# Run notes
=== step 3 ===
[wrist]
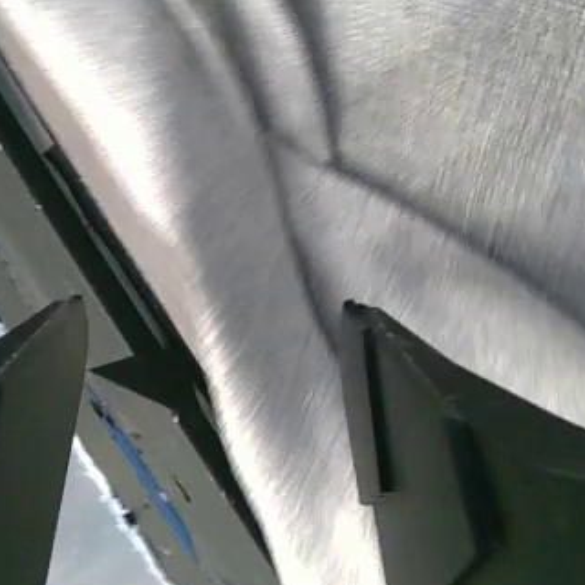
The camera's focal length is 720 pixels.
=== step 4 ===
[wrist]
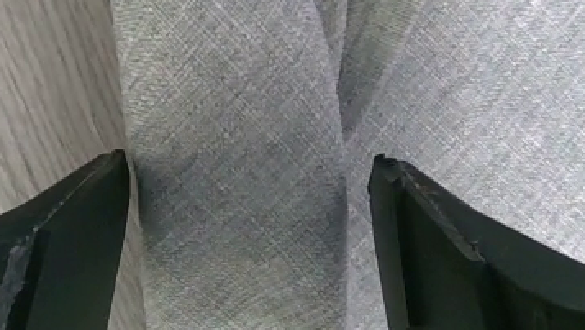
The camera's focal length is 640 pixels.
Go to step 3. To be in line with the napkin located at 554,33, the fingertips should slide 5.7cm to the right.
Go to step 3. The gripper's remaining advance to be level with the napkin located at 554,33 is 1.8cm.
